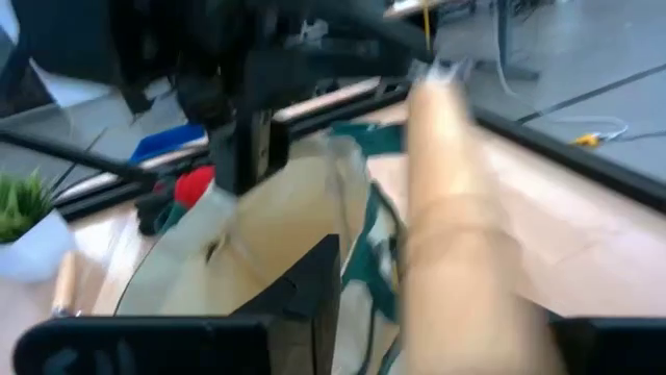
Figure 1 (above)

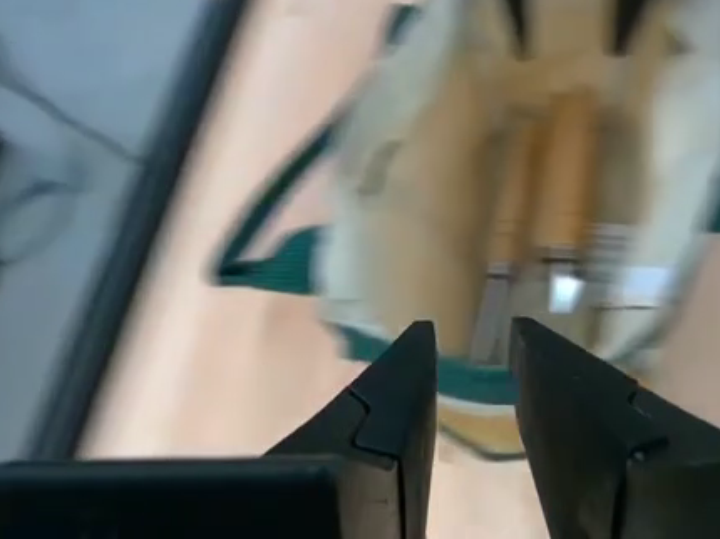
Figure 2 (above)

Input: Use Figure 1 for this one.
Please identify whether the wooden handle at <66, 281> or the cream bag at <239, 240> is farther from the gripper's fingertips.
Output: The wooden handle
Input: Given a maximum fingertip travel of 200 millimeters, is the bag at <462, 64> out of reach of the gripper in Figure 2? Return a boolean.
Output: False
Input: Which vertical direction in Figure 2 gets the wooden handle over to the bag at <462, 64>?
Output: Up
